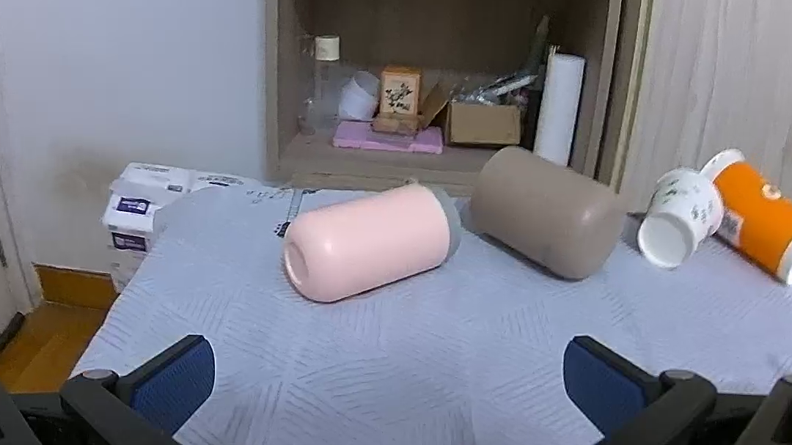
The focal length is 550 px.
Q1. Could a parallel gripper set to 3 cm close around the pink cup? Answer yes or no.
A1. No.

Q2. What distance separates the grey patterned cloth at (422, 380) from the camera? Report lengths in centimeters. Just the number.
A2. 29.9

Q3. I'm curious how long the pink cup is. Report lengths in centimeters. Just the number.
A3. 12.4

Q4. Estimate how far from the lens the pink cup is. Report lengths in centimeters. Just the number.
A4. 34.3

